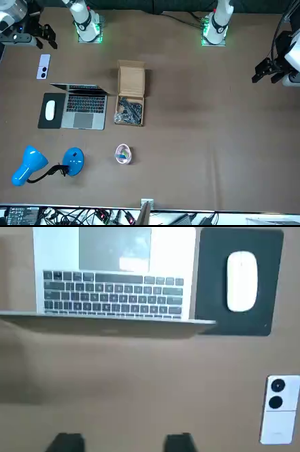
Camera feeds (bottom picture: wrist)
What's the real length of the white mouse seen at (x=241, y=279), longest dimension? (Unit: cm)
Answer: ~11.5 centimetres
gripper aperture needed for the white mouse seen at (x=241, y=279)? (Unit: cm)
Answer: ~5.8 centimetres
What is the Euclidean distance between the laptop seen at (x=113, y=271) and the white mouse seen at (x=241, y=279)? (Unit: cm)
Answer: ~24.7 centimetres
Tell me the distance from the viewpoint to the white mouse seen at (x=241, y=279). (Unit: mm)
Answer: ~502 millimetres
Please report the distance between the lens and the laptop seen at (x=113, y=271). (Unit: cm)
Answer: ~51.0 centimetres
